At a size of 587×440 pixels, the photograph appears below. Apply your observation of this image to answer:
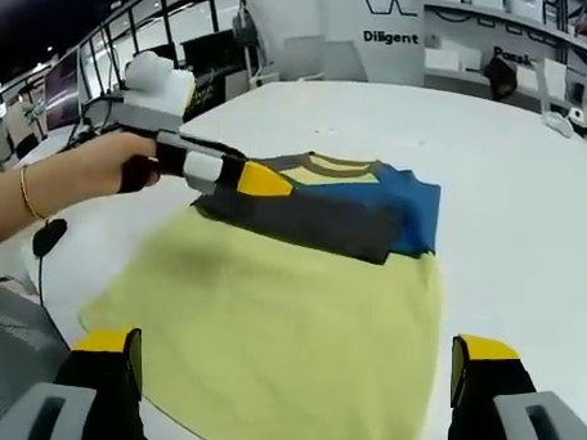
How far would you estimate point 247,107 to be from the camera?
82.9cm

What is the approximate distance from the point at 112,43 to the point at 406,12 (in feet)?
17.176

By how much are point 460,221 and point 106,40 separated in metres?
6.347

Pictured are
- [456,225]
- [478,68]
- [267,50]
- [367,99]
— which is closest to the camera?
[456,225]

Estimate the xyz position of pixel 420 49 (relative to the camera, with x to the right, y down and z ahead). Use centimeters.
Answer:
(92.0, -122.2, 151.8)

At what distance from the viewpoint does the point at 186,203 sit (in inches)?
16.13

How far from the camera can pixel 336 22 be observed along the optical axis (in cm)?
209.2

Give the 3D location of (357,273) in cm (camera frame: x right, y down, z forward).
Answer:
(6.5, 5.4, 26.7)

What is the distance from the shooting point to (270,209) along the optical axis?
1.189ft

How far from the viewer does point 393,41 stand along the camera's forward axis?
2.024 m

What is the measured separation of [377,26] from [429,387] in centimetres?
275.5

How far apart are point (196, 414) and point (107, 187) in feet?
0.709

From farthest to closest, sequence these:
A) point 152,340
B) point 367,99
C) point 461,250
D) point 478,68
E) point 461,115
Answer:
point 478,68, point 367,99, point 461,115, point 461,250, point 152,340

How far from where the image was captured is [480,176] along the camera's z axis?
1.238 ft

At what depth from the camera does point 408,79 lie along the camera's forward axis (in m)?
2.175

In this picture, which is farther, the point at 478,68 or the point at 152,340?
the point at 478,68

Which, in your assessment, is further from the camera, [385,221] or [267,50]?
[267,50]

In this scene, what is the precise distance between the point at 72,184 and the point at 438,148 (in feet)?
1.866

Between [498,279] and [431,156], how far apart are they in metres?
0.284

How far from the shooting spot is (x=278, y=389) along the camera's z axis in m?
0.184

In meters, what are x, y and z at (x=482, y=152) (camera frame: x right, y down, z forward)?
(0.385, -0.135, 0.444)

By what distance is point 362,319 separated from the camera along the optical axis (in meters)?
0.225

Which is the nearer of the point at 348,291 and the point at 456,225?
the point at 348,291
